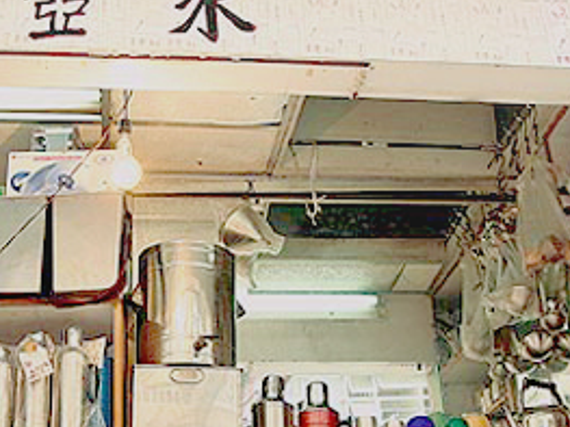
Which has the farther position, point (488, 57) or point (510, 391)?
point (510, 391)

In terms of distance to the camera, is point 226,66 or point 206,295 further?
point 206,295

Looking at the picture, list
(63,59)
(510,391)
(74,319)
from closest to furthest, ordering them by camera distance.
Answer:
(63,59) → (74,319) → (510,391)

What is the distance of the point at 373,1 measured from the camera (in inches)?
119

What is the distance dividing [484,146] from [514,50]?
1921mm

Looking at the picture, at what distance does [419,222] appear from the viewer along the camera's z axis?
523cm

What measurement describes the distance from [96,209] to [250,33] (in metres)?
1.16

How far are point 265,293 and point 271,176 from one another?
0.74 m

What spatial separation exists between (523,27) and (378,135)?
1.77 m

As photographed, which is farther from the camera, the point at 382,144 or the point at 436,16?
the point at 382,144

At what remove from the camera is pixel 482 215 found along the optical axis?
511 centimetres

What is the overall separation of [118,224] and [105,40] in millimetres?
1075

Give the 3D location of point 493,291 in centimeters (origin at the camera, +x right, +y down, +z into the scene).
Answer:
(91, 35, 471)

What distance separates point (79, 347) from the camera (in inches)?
145

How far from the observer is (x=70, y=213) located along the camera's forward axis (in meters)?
3.78

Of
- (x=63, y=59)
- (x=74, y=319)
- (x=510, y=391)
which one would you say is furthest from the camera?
(x=510, y=391)

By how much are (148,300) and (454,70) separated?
165cm

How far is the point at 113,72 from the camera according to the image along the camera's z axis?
113 inches

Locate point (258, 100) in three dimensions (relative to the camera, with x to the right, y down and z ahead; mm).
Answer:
(-110, -453, 4292)

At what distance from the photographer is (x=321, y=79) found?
297 centimetres

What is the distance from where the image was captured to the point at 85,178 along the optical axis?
389 cm

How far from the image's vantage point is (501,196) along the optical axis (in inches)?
198

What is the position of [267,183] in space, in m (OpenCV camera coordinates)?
(-0.08, -0.14, 4.93)
